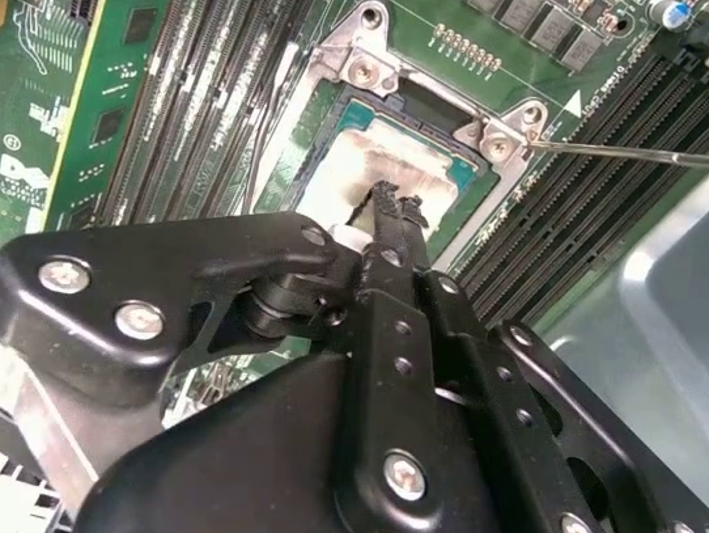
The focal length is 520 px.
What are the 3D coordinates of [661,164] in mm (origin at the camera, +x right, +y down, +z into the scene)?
(98, -33, 165)

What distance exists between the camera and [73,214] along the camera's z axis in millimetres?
153

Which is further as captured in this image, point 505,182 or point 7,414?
point 505,182

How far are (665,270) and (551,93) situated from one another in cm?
7.3

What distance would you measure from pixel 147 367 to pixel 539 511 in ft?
0.176

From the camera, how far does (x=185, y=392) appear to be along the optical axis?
0.752 feet

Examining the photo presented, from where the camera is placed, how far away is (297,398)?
2.92 inches

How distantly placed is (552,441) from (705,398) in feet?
0.288

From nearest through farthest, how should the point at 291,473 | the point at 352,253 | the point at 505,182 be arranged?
the point at 291,473
the point at 352,253
the point at 505,182

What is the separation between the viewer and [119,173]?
0.539ft

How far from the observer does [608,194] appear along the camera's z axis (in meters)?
0.169

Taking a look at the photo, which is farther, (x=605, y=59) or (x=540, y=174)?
(x=540, y=174)

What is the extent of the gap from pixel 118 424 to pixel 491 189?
13.6 cm

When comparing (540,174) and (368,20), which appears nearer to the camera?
(368,20)

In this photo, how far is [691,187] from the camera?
0.170m

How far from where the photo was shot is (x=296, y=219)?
0.115 m

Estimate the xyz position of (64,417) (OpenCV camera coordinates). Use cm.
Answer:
(-3.5, 1.8, 6.2)

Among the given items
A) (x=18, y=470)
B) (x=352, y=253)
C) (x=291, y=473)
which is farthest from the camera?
(x=18, y=470)

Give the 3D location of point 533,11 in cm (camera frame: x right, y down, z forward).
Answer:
(4.6, -6.6, 13.3)

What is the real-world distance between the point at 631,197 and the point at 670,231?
20 mm

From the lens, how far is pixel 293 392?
75mm

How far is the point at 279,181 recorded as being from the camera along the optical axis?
16.8 cm
